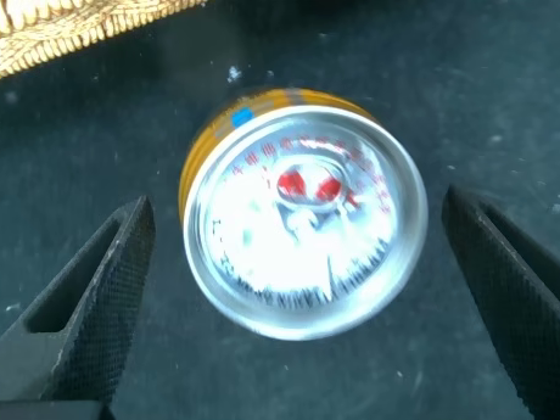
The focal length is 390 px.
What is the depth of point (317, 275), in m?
0.10
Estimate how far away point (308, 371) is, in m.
0.22
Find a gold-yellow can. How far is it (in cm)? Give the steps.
Position in the image: (304, 220)
Edges: (179, 214), (426, 214)
Size in the image = 426 − 179 = 247 px
True size ≈ 6.0 cm
Distance from the camera = focal length × true size ÷ size in the image = 390 × 6.0 ÷ 247 = 9.5 cm
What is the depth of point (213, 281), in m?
0.10
